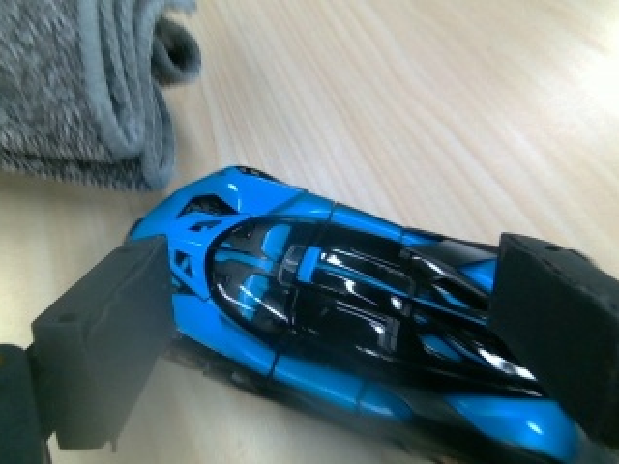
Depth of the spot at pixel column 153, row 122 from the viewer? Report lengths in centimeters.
The spot at pixel column 153, row 122 sits about 12.4 centimeters away.
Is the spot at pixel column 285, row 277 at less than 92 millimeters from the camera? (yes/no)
no
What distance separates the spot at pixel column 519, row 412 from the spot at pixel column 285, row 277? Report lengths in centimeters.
Somewhere around 7.0 centimeters.
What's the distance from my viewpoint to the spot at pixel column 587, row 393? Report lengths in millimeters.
It's about 71 millimeters away.
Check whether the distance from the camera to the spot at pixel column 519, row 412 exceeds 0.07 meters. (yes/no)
yes
